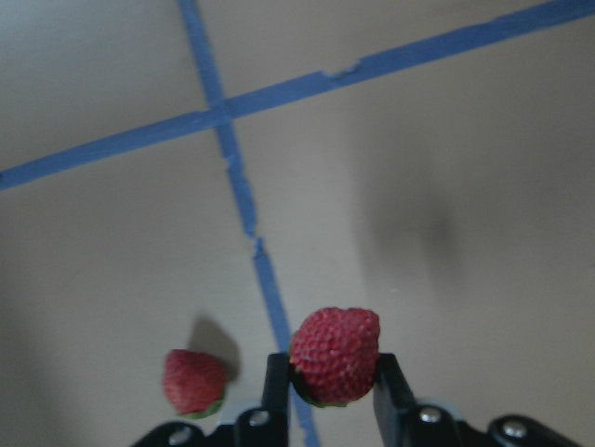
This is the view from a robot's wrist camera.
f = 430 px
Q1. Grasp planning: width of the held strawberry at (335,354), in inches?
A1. 1.1

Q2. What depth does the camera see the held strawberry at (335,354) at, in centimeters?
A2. 13.5

